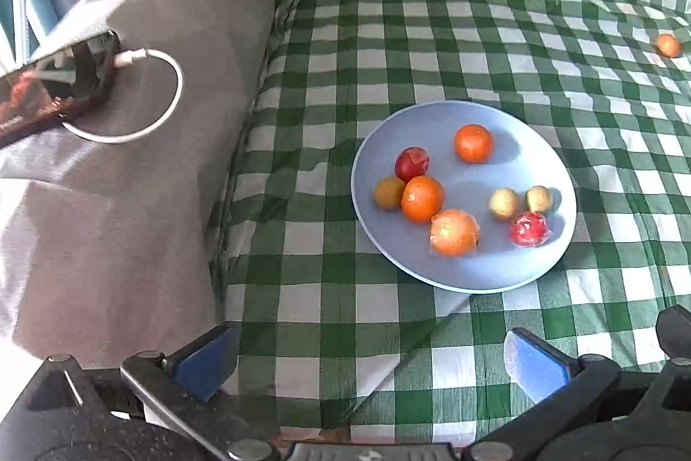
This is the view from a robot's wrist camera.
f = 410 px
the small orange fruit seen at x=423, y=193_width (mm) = 32
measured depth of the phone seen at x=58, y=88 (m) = 0.202
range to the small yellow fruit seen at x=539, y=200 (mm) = 337
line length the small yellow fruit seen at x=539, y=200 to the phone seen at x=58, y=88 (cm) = 38.7
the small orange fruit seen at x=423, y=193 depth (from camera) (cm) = 32.2
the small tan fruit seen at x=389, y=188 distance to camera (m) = 0.339
